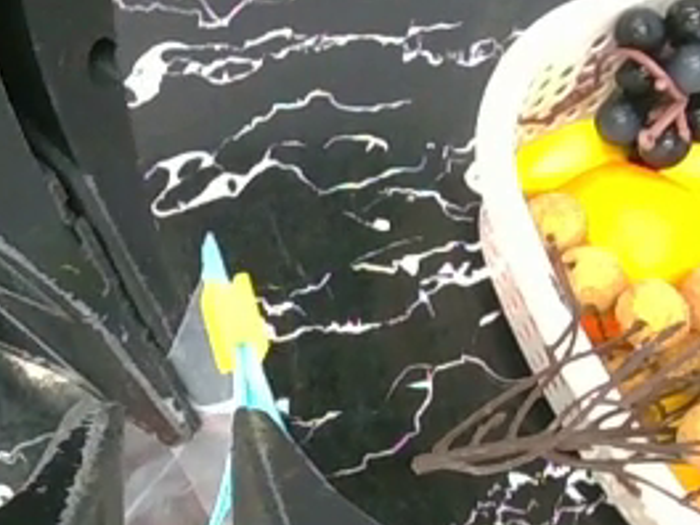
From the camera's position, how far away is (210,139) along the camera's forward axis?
450 millimetres

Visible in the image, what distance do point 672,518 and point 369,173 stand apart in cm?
19.2

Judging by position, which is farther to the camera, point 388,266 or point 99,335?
point 388,266

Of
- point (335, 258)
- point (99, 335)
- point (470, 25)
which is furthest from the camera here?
point (470, 25)

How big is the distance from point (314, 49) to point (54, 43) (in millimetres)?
320

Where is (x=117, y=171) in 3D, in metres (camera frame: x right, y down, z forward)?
(-0.042, -0.017, 0.185)

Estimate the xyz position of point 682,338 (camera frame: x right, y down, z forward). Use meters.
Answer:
(0.105, 0.024, 0.350)

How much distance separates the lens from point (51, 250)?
0.177 meters

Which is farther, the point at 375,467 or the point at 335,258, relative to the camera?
the point at 335,258

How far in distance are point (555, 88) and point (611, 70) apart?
0.079 ft

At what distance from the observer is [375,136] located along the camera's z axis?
46.6 cm

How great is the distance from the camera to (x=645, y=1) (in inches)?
16.18

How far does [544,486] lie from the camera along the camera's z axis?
0.427m

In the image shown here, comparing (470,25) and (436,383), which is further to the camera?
(470,25)

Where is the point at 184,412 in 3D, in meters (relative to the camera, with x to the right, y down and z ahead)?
(-0.033, 0.030, 0.206)

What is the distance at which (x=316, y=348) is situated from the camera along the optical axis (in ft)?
1.402

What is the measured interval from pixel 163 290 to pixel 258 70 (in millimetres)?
283

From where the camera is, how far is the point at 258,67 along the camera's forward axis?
0.467m

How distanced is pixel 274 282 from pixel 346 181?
5.6cm

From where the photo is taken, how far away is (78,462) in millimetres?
118

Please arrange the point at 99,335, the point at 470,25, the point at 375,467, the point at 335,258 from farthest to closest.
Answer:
the point at 470,25 > the point at 335,258 > the point at 375,467 > the point at 99,335

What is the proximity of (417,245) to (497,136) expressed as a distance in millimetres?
88

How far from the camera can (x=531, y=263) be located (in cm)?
35.9
